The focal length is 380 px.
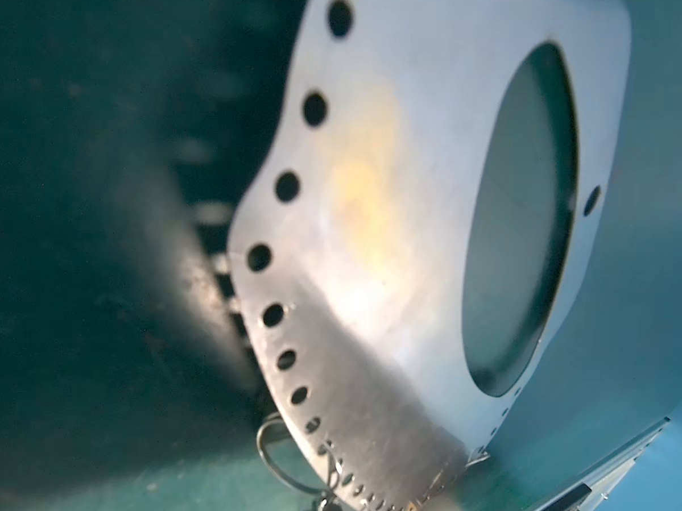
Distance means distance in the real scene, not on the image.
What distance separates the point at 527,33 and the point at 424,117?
0.027m

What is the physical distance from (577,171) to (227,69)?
10.0 centimetres

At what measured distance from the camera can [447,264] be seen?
0.314 feet

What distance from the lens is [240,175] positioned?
62mm

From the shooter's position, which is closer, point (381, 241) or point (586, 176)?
point (381, 241)

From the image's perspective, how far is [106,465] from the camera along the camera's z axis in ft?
0.231

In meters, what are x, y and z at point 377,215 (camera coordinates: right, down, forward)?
(0.007, -0.006, 0.075)

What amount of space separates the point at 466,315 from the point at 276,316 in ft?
0.226

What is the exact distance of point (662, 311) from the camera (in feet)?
0.772

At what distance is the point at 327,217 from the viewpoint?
0.068 meters

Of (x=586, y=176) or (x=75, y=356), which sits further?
(x=586, y=176)

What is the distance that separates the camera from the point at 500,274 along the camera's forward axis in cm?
11.8

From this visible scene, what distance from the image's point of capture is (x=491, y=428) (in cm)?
17.4

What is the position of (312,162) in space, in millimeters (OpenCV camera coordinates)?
(-5, -13, 63)

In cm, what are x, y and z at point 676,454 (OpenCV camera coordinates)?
(44.8, 25.0, 51.0)

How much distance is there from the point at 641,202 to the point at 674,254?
0.074 metres

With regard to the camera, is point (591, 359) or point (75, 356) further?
point (591, 359)

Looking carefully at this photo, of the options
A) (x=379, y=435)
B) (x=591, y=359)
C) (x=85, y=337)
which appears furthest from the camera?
(x=591, y=359)

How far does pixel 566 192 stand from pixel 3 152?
0.128 meters

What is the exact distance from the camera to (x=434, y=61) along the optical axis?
0.068 metres

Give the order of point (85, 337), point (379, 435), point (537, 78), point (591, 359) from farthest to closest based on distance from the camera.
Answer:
point (591, 359) > point (379, 435) > point (537, 78) > point (85, 337)

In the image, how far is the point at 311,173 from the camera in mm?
63

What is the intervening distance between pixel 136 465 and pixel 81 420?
0.70 inches
